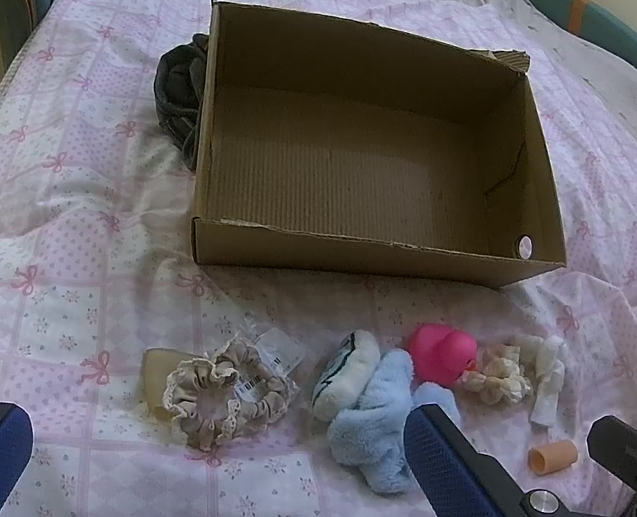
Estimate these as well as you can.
Between point (x=79, y=210) and point (x=56, y=481), which is nearer the lens? Answer: point (x=56, y=481)
Need to know the nearer one: point (x=362, y=342) or point (x=195, y=81). Answer: point (x=362, y=342)
Can you tell how far point (x=499, y=87) is from the camera, in inches? Answer: about 14.9 in
Checking: how far is point (x=108, y=456) from my camera right now, in inches? Answer: about 7.8 in
Is point (x=218, y=162) less than 6 in away from where the picture was taken? Write 1 for yes and 0 for no. Answer: 0
